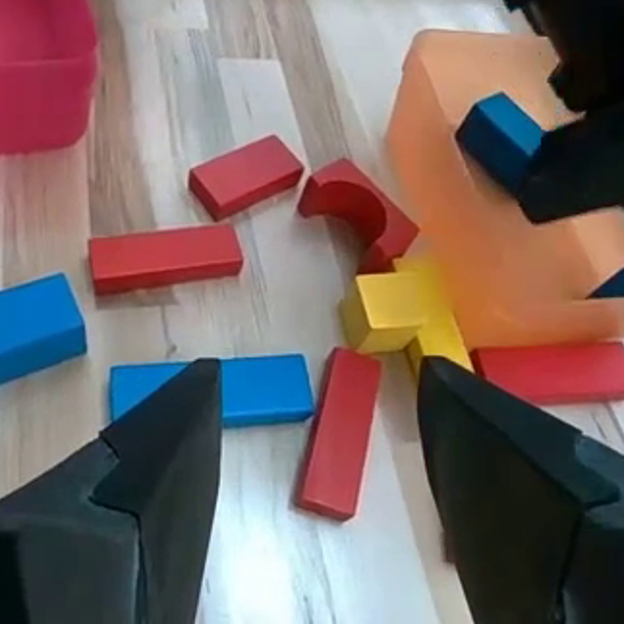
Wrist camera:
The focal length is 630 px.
Moving straight along its axis, the tool tip reaches the level of the orange bin @ column 499, row 273 after 18 centimeters.
Relative to the gripper, the orange bin @ column 499, row 273 is on the right.
